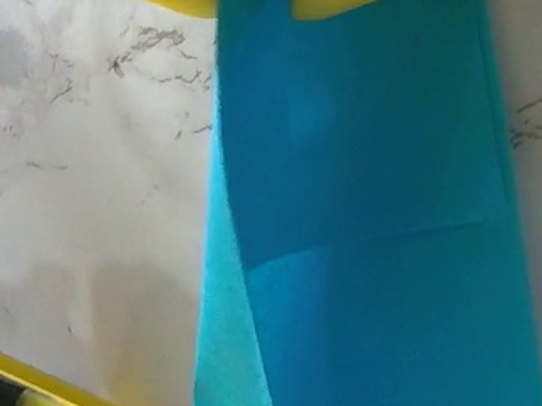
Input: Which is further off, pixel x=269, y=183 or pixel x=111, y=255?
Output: pixel x=111, y=255
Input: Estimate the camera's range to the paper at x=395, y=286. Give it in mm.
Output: about 93 mm
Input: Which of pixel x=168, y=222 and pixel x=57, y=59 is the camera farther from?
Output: pixel x=57, y=59
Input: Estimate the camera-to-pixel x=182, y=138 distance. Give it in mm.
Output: about 132 mm
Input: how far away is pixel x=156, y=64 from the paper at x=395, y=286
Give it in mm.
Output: about 73 mm
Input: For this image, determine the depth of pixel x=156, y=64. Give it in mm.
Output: about 137 mm
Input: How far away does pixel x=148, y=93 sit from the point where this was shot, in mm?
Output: about 140 mm
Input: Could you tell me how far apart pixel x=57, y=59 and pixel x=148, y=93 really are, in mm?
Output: about 44 mm
